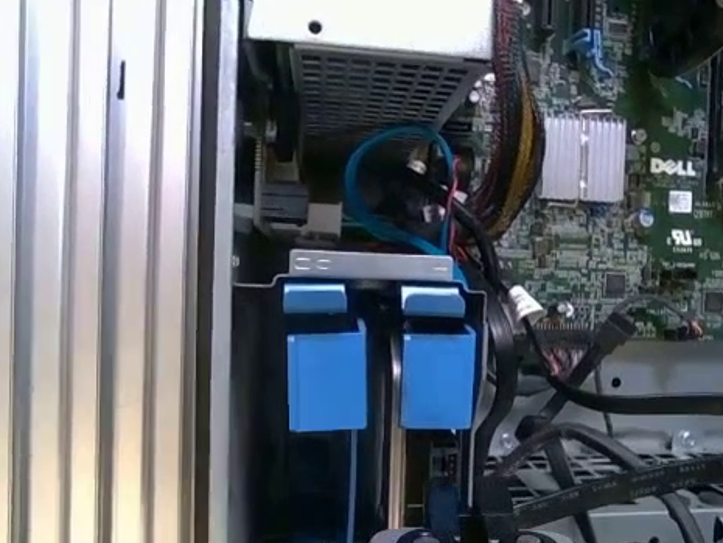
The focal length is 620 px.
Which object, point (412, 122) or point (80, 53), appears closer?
point (412, 122)

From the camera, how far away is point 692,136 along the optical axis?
31.3cm

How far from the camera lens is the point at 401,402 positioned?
6.47 inches

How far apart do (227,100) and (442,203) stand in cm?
9.8

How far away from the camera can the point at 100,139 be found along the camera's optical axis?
31.4cm

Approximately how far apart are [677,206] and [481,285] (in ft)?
0.537

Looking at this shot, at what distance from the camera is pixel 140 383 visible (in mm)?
310

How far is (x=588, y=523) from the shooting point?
22.1cm

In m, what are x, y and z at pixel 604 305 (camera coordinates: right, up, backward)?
(0.126, -0.018, -0.309)

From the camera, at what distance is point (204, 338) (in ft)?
0.495

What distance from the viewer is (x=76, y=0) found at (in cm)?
31.6

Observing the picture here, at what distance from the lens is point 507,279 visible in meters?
0.306

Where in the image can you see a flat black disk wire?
(695,476)

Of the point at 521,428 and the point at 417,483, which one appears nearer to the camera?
the point at 417,483

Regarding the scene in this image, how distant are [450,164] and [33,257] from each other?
0.691ft

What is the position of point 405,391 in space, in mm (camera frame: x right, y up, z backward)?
(12, -32, -164)

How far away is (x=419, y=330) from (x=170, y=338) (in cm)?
18.4

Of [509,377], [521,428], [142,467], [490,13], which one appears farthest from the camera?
[142,467]
